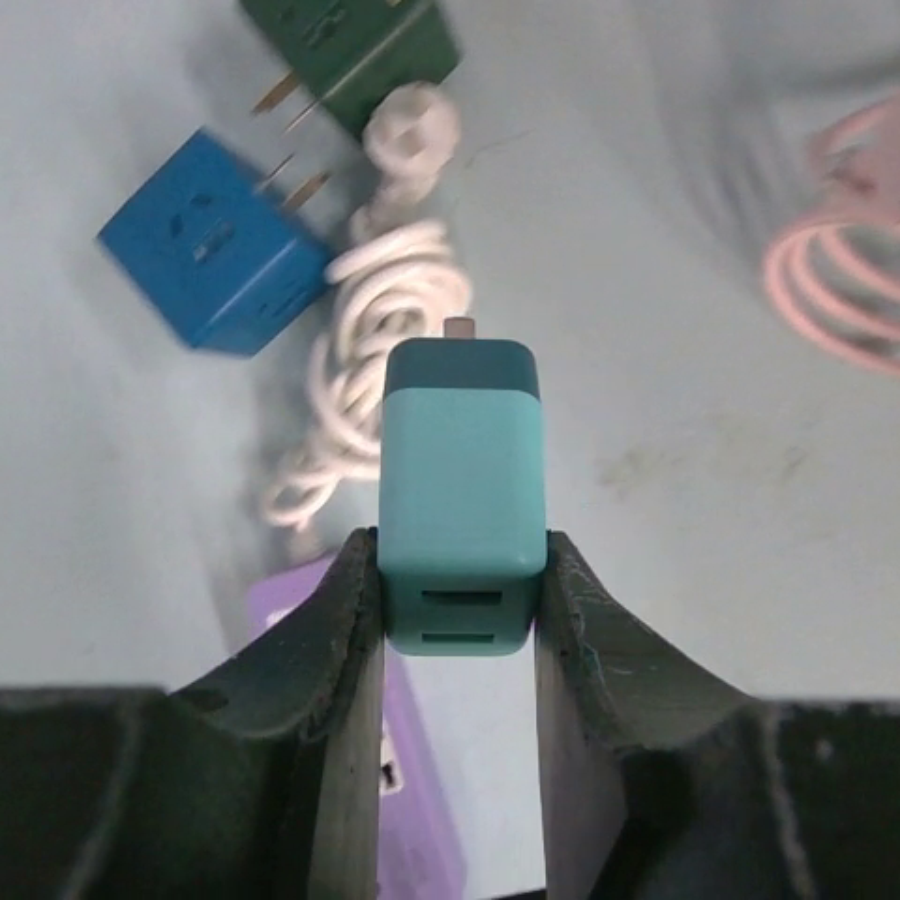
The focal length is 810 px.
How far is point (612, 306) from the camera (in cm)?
32.9
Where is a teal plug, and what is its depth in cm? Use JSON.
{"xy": [462, 533], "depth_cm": 12.2}
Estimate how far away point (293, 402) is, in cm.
35.2
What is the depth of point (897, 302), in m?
0.313
